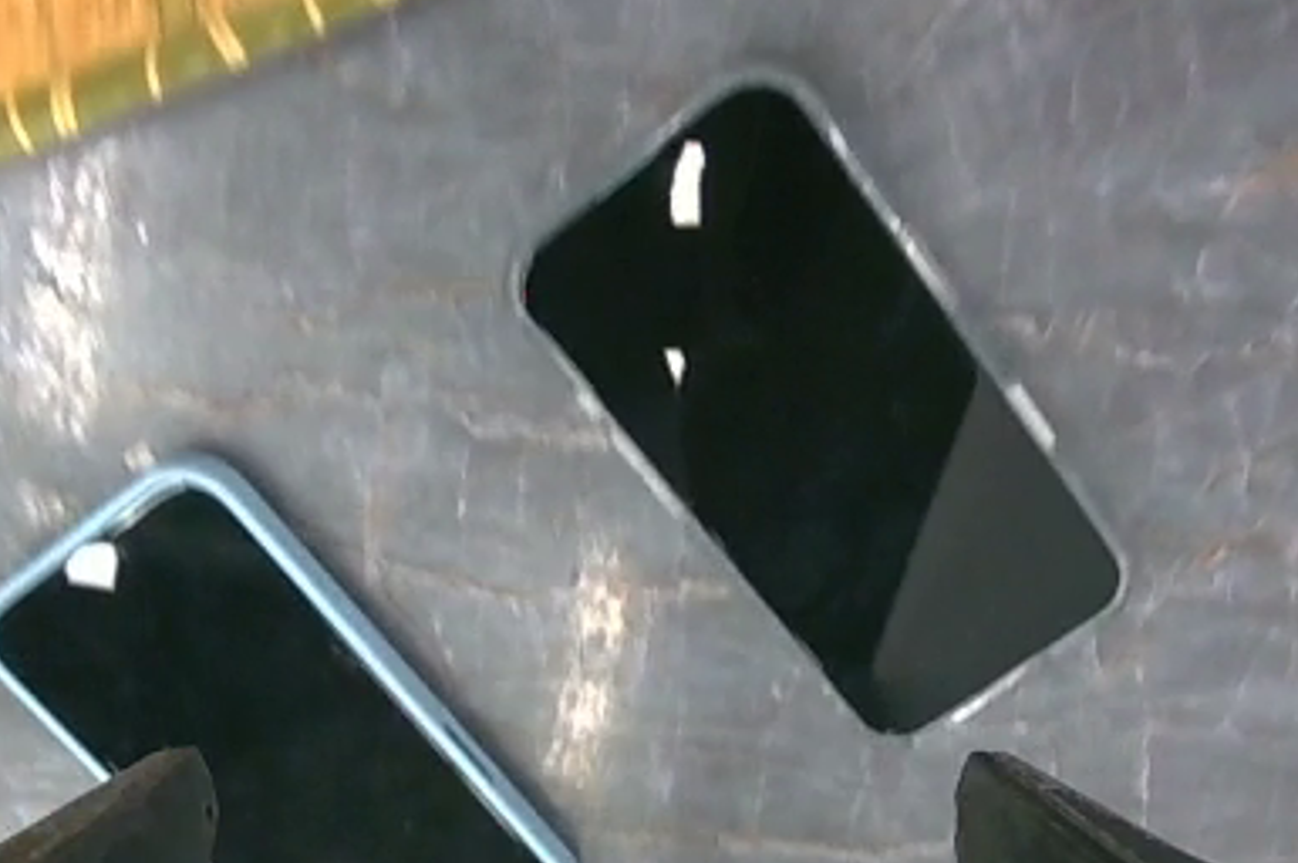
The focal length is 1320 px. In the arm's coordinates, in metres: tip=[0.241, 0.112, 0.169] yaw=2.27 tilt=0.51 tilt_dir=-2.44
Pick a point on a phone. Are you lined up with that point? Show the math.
Phone: pixel (382, 854)
Where the gripper would land: (588, 440)
Error right in the image ≈ -0.052 m
Error up in the image ≈ -0.102 m
Image right, in the arm's axes = (cos(yaw), sin(yaw)) = (cos(2.27), sin(2.27)) = (-0.644, 0.765)
Image up, in the arm's axes = (-sin(yaw), cos(yaw)) = (-0.765, -0.644)
Move = error right × image right + error up × image up = -0.052 × (-0.644, 0.765) + (-0.102) × (-0.765, -0.644) = (0.112, 0.026) m
Goal = tip + move = (0.241, 0.112) + (0.112, 0.026) = (0.353, 0.138) m
Distance to move = √(0.112² + 0.026²) = 0.115 m
Lined up (within 0.02 m)? 0.115 ≥ 0.02, so no
